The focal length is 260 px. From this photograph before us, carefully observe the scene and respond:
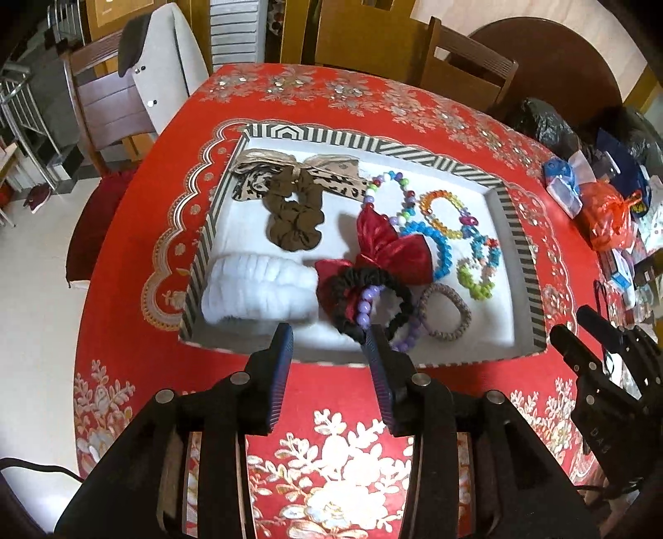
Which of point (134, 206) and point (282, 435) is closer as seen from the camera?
point (282, 435)

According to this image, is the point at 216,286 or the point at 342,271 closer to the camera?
the point at 216,286

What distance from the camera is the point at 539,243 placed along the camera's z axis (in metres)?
0.30

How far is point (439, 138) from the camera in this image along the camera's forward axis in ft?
1.13

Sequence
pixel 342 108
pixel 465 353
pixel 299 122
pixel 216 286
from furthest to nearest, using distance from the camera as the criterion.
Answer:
1. pixel 342 108
2. pixel 299 122
3. pixel 465 353
4. pixel 216 286

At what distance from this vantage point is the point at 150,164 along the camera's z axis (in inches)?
9.36

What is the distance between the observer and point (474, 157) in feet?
1.13

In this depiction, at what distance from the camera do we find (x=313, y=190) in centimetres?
22.2

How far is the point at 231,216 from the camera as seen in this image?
22.1 centimetres

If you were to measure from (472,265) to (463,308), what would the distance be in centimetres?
5.5

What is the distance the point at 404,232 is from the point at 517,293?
15.7cm

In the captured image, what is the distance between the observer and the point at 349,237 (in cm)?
23.2

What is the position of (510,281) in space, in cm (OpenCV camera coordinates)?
(21.4, 1.2, 24.6)

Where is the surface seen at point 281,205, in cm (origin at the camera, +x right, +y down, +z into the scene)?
(-4.2, -5.8, 21.9)

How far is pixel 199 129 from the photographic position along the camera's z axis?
27.1cm

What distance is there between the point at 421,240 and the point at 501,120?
3.075ft

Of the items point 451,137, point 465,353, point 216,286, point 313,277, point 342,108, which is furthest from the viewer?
point 451,137

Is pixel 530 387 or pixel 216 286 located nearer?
pixel 216 286

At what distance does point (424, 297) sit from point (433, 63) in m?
0.83

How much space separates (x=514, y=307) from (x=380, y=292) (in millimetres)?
170

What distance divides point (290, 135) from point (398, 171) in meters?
0.13

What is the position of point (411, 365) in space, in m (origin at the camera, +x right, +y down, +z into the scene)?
(0.030, 0.035, 0.086)

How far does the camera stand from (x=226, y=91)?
319 mm
